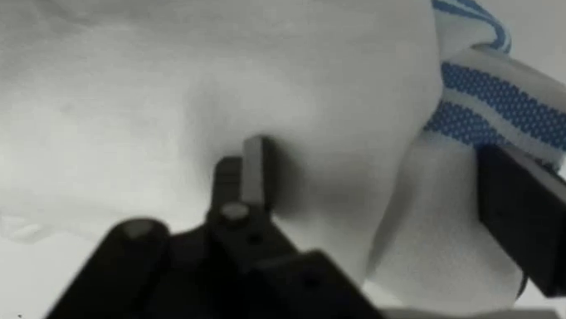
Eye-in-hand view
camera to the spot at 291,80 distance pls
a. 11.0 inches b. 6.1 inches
b. 6.1 inches
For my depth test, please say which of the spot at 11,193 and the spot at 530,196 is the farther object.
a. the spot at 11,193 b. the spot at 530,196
a. the spot at 11,193
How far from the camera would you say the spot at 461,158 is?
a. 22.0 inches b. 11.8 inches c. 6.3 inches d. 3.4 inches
c. 6.3 inches
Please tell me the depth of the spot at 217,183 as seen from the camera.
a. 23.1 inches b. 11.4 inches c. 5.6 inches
c. 5.6 inches
